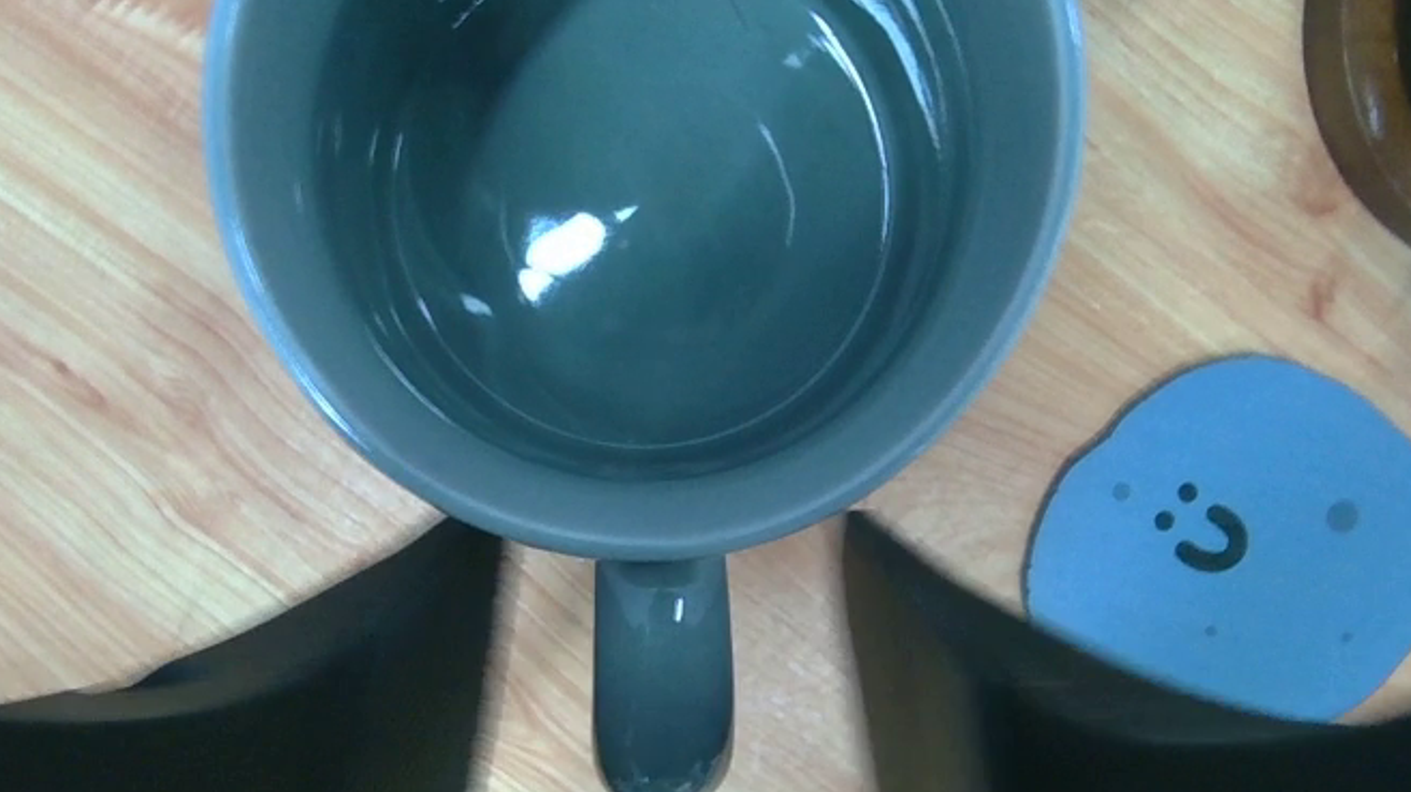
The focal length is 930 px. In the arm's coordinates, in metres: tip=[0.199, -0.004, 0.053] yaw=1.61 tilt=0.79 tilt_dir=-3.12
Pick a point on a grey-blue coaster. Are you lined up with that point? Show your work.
Grey-blue coaster: pixel (1242, 544)
Going straight down, the gripper lands at: (669, 528)
Gap right in the picture ≈ 0.121 m
Gap up in the picture ≈ -0.011 m
Picture right, in the arm's axes = (cos(yaw), sin(yaw)) = (cos(1.61), sin(1.61)) = (-0.039, 0.999)
Picture up, in the arm's axes = (-sin(yaw), cos(yaw)) = (-0.999, -0.039)
Move = gap right × picture right + gap up × picture up = 0.121 × (-0.039, 0.999) + (-0.011) × (-0.999, -0.039) = (0.006, 0.121) m
Goal = tip + move = (0.199, -0.004) + (0.006, 0.121) = (0.205, 0.117) m
Distance to move = √(0.006² + 0.121²) = 0.121 m
Lined up (within 0.02 m)? 0.121 ≥ 0.02, so no
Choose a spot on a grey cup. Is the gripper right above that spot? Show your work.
Grey cup: pixel (647, 134)
Going straight down, the gripper lands at: (669, 528)
Gap right in the picture ≈ -0.005 m
Gap up in the picture ≈ 0.061 m
Picture right, in the arm's axes = (cos(yaw), sin(yaw)) = (cos(1.61), sin(1.61)) = (-0.039, 0.999)
Picture up, in the arm's axes = (-sin(yaw), cos(yaw)) = (-0.999, -0.039)
Move = gap right × picture right + gap up × picture up = -0.005 × (-0.039, 0.999) + 0.061 × (-0.999, -0.039) = (-0.061, -0.007) m
Goal = tip + move = (0.199, -0.004) + (-0.061, -0.007) = (0.138, -0.011) m
Distance to move = √((-0.061)² + (-0.007)²) = 0.061 m
Lined up (within 0.02 m)? 0.061 ≥ 0.02, so no
